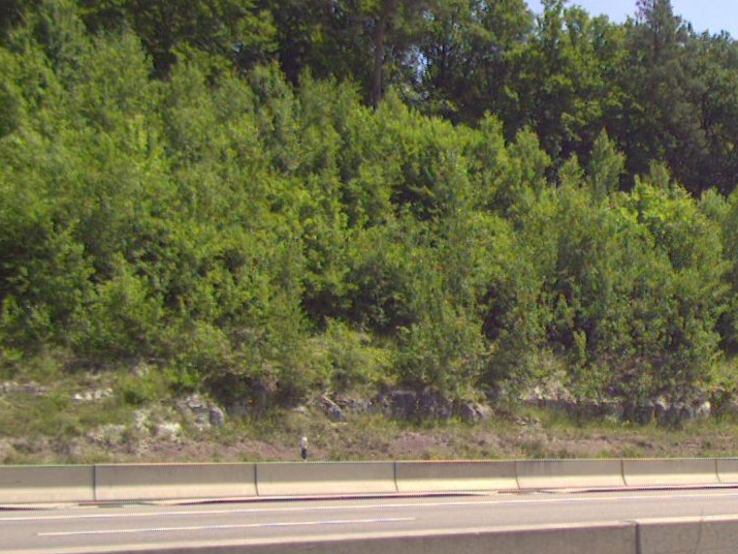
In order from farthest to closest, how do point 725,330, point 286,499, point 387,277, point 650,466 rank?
point 725,330
point 387,277
point 650,466
point 286,499

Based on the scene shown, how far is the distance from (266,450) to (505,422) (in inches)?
324

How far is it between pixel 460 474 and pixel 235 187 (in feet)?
48.7

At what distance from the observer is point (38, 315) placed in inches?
1180

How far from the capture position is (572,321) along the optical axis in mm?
40230

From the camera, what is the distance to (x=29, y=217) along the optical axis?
104 feet

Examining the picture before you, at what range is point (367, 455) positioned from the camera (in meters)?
25.3

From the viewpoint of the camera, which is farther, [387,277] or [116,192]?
[387,277]

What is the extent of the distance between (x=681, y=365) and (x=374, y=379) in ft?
44.9

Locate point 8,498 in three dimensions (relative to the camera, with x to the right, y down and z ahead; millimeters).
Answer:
(-7227, 4379, 21738)

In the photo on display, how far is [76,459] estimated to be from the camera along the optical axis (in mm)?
22875

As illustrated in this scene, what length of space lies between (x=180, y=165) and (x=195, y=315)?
5589mm

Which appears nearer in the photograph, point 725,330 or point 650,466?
point 650,466

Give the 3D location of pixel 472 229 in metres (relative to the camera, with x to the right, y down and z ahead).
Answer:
(4.23, -1.84, 41.28)

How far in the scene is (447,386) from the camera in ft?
110

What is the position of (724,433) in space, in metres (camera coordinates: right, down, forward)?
(12.86, 5.36, 35.20)

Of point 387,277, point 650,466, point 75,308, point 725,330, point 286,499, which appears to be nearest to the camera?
point 286,499

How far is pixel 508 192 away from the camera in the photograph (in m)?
45.1

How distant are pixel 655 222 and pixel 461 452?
62.4 ft

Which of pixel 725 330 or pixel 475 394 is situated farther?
pixel 725 330

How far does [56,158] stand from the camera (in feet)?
110

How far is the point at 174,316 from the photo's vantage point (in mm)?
31897

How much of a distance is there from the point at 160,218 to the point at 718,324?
76.5ft
